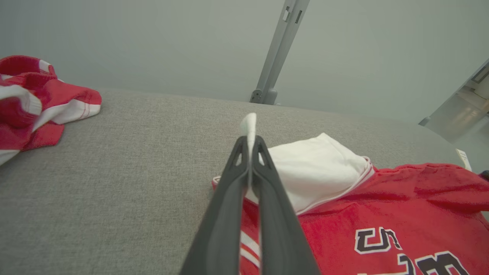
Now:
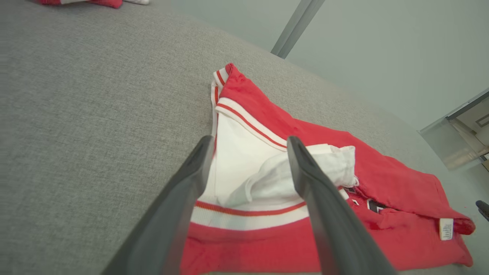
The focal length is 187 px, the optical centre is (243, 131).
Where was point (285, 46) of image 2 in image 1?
[271, 78]
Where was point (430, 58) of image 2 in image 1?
[425, 47]
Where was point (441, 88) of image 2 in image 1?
[442, 71]
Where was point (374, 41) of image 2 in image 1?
[363, 47]
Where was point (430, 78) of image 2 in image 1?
[429, 65]
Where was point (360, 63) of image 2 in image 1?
[354, 72]
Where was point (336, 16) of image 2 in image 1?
[317, 34]
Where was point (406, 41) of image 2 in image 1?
[396, 38]
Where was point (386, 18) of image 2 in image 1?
[371, 22]
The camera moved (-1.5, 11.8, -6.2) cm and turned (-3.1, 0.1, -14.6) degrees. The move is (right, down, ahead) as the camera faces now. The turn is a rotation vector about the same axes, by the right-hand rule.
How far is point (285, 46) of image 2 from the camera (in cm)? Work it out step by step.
Same point in image 1: (271, 78)
Lens distortion: small
Corrected for the turn = (271, 78) rotated by (3.1, -0.1, 14.6) degrees = (285, 76)
Disparity in y = 76 - 46 = 30 px
Pixels from centre = 76 - 131 = -55 px
Depth = (focal length × move down - pixels from centre × move ahead) / disparity = (187 × 11.8 - (-55) × (-6.2)) / 30 = (2206.6 - 341) / 30 = 1865.6 / 30 = 62.2 cm
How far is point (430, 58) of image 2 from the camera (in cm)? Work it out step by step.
Same point in image 1: (425, 47)
Lens distortion: too large to triangulate
Estimated depth ≈ 65.9 cm
